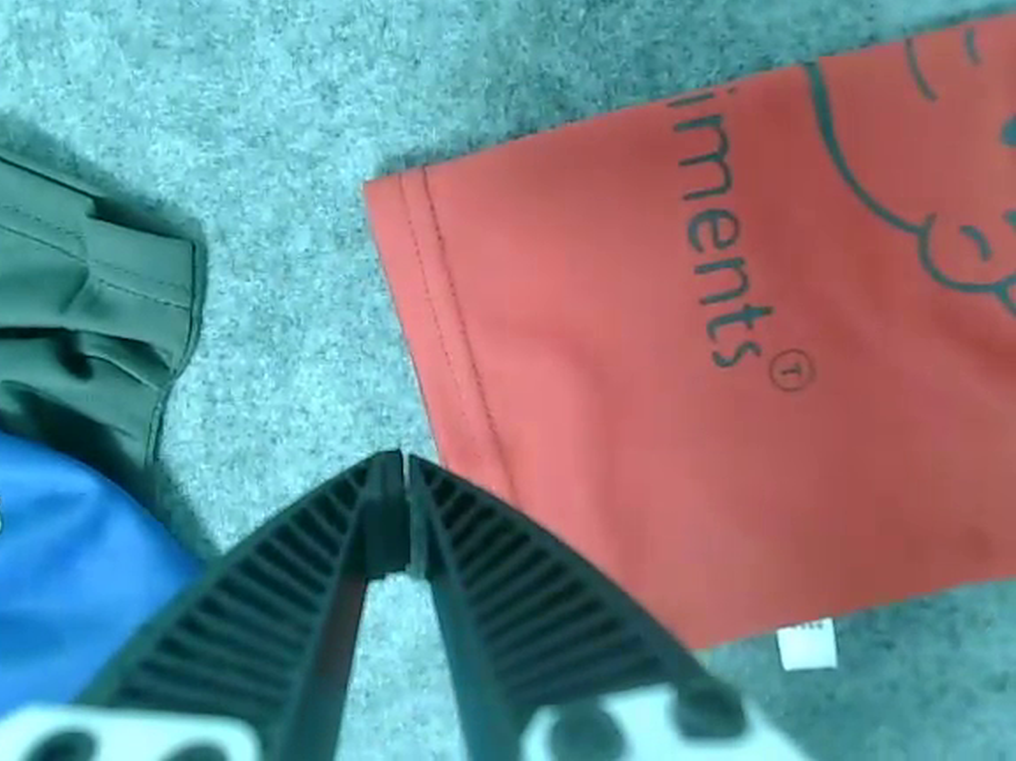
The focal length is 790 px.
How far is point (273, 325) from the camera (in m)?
0.22
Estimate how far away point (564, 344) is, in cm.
21.5
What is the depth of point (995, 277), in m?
0.21
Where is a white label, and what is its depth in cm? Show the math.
Position in the image: (807, 645)
Opposite edges: (780, 650), (834, 643)
Size in the image = sqrt((834 - 780)^2 + (650 - 643)^2) = 54 px
Real size ≈ 1.6 cm
Distance from the camera = focal length * real size / size in the image = 790 * 1.6 / 54 = 23.4 cm
